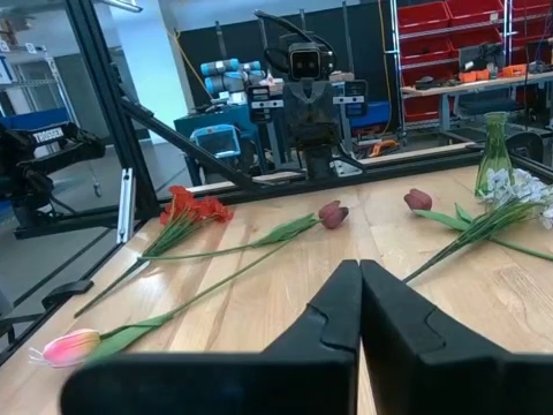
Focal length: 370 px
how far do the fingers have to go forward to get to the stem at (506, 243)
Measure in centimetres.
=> The forward distance from the fingertips along the tool axis to the stem at (506, 243) is 31.4 centimetres.
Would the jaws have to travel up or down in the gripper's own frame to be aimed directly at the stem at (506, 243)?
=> For pointing at the stem at (506, 243), the required vertical shift in the gripper's frame is down.
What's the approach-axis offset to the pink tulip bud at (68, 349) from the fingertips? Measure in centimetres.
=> The along-axis distance from the fingertips to the pink tulip bud at (68, 349) works out to 18.2 centimetres.
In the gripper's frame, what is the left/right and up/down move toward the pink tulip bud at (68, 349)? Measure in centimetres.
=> The in-plane displacement from the gripper axis to the pink tulip bud at (68, 349) amounts to 25.3 centimetres left and 18.9 centimetres down.
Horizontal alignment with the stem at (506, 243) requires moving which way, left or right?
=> The side of the gripper that the stem at (506, 243) is on is the right.
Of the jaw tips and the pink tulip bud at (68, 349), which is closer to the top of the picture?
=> The jaw tips are nearer the top of the picture than the pink tulip bud at (68, 349).
